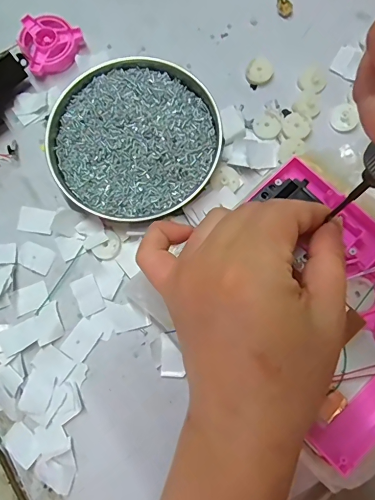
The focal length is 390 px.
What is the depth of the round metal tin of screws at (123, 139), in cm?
31.4
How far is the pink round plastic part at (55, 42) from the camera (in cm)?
33.9
